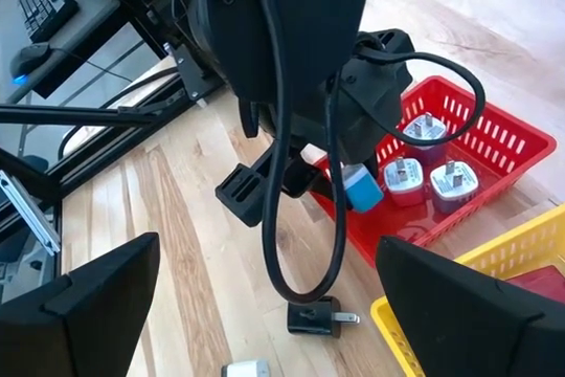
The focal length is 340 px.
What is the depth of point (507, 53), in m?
0.336
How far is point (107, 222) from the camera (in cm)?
50.9
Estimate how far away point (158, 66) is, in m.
0.645
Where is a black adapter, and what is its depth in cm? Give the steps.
Position in the image: (318, 315)
Edge pixels: (287, 316), (359, 316)
Apparent size = 359 - 287 = 72 px
True size: about 5.8 cm
Distance = focal length * true size / apparent size = 340 * 5.8 / 72 = 27.4 cm
